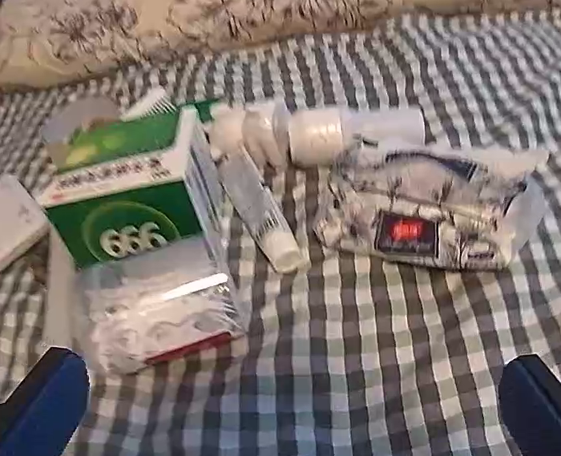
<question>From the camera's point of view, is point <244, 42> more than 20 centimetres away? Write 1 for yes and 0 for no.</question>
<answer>1</answer>
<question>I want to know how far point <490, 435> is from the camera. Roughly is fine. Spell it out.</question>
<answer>Twenty centimetres</answer>
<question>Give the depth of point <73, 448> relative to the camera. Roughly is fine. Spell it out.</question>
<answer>Twenty-three centimetres</answer>
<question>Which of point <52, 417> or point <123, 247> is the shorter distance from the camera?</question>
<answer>Point <52, 417></answer>
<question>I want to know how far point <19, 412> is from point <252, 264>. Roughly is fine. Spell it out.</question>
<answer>Twenty-four centimetres</answer>
